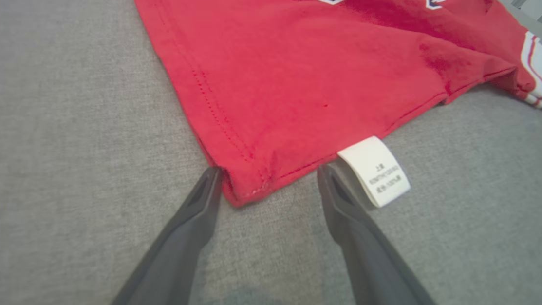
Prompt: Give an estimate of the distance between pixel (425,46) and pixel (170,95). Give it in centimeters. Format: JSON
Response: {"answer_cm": 17.5}

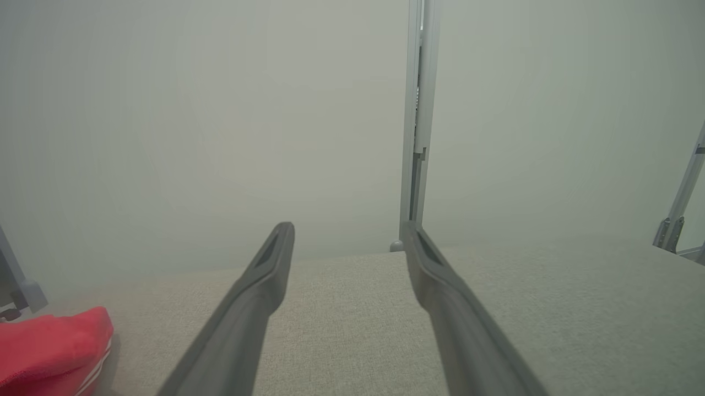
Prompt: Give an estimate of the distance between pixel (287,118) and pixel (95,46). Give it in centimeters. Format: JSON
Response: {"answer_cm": 38.0}

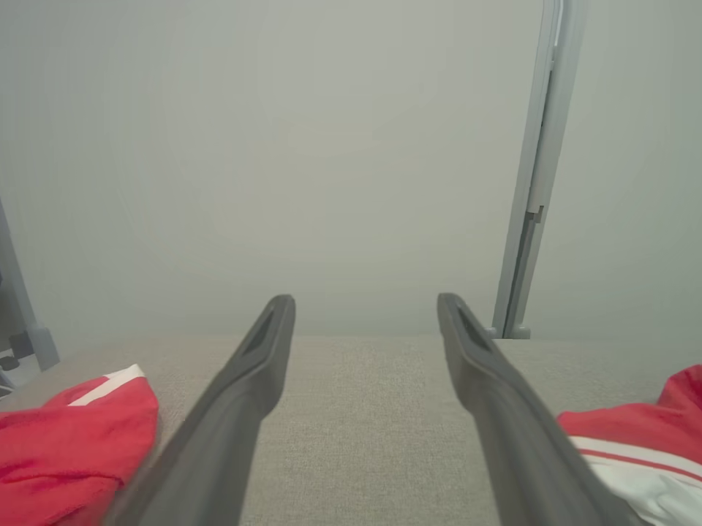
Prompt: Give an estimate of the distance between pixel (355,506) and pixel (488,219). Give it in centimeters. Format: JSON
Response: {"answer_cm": 56.7}

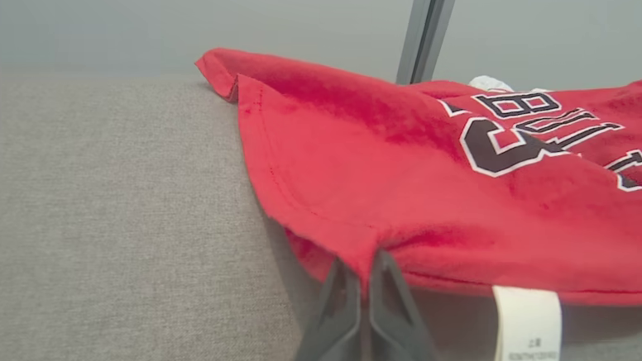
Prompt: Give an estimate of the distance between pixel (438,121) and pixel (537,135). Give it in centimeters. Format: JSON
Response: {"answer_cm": 6.6}

